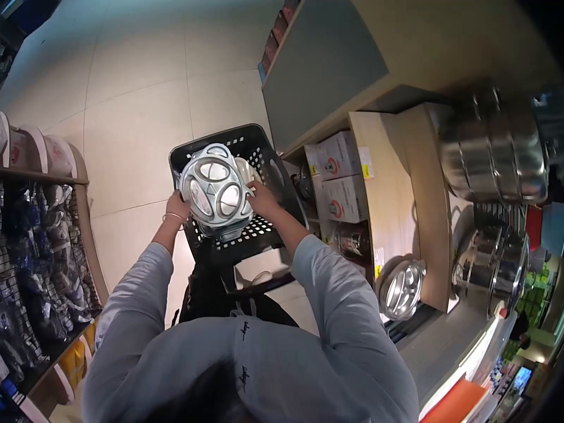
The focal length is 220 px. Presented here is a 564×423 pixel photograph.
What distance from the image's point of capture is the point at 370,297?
12.78 inches

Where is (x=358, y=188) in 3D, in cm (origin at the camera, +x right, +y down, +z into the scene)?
(27.4, -8.0, 73.9)

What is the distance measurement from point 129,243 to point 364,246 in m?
1.31

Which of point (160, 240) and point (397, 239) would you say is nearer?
point (160, 240)

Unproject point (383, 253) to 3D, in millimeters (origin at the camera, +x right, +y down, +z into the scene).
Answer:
(319, 130, 622)

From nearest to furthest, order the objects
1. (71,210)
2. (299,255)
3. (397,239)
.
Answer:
(299,255)
(397,239)
(71,210)

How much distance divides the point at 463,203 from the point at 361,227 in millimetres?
417

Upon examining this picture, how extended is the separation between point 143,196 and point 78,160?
57.4 cm

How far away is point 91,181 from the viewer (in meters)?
1.00

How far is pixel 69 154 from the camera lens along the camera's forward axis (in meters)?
0.81

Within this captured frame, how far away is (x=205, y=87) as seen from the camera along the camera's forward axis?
1196 millimetres

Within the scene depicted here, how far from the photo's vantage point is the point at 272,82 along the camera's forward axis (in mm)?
1073

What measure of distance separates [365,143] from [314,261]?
0.40m

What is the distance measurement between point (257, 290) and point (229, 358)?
11.08 inches

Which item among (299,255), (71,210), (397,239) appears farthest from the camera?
(71,210)

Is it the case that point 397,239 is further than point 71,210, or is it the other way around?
point 71,210

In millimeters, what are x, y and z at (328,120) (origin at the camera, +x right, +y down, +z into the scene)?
(155, -291, 646)

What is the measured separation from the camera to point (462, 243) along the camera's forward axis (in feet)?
1.78

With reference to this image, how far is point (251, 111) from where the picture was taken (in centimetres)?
126.2

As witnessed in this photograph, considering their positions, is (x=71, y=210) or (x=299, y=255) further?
(x=71, y=210)

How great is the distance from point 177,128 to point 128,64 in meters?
0.76

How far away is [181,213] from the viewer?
0.48 metres

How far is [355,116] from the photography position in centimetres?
57.4
